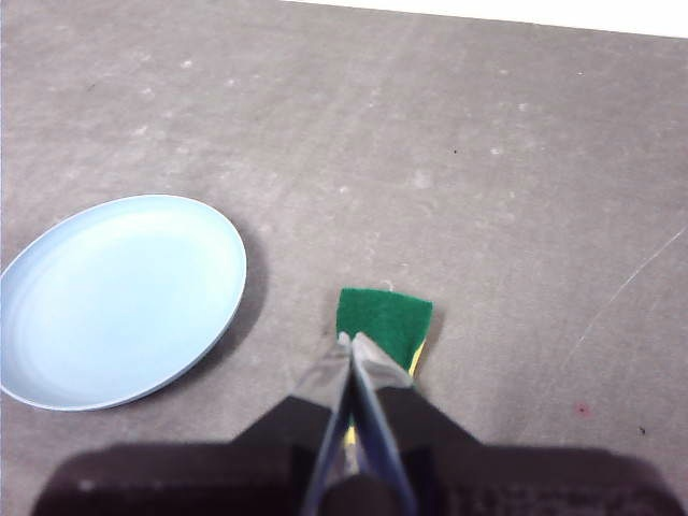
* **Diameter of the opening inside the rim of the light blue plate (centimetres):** 18.5 centimetres
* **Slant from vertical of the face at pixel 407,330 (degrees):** 59°
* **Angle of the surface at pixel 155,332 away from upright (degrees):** 89°
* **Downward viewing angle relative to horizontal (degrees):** 51°
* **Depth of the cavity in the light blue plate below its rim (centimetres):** 2.2 centimetres
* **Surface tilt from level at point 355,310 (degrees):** 18°
